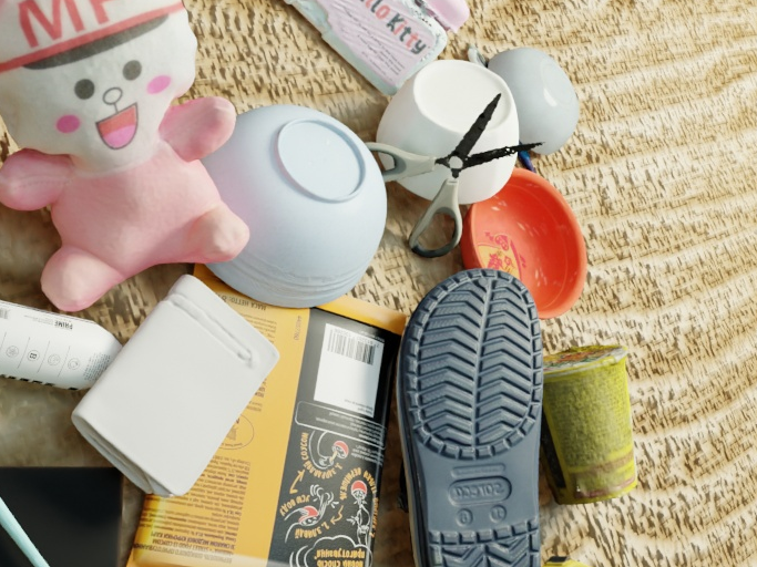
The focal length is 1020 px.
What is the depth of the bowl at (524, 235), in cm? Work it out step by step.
Opposite edges: (469, 207), (584, 285)
Real size across the view ≈ 11.7 cm
Size in the image = √((584 - 469)² + (285 - 207)²) = 139 px
Depth = focal length · real size / size in the image = 1020 · 11.7 / 139 = 85.9 cm
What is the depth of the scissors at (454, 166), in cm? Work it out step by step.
Opposite edges: (370, 150), (502, 94)
Real size across the view ≈ 10.8 cm
Size in the image = √((502 - 370)² + (150 - 94)²) = 143 px
Depth = focal length · real size / size in the image = 1020 · 10.8 / 143 = 77.0 cm
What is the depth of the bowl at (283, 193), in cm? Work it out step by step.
Opposite edges: (294, 105), (294, 307)
Real size across the view ≈ 13.9 cm
Size in the image = 307 - 105 = 202 px
Depth = focal length · real size / size in the image = 1020 · 13.9 / 202 = 70.2 cm
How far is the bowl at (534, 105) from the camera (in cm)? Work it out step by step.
Opposite edges: (514, 48), (559, 150)
Real size across the view ≈ 10.2 cm
Size in the image = √((559 - 514)² + (150 - 48)²) = 111 px
Depth = focal length · real size / size in the image = 1020 · 10.2 / 111 = 93.7 cm
